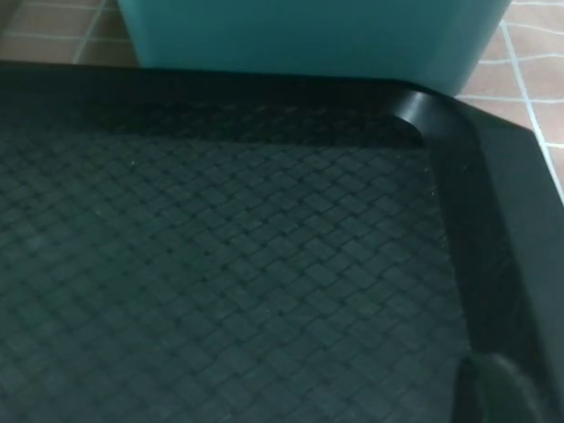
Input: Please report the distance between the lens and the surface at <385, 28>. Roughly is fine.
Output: Approximately 39cm.
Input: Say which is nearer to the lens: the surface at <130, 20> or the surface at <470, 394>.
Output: The surface at <470, 394>.
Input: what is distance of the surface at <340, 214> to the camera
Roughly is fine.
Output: Approximately 35cm.
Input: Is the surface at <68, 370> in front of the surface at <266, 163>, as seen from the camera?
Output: Yes.
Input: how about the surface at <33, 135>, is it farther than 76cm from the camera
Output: No.
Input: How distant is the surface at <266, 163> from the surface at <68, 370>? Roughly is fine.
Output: Approximately 14cm.
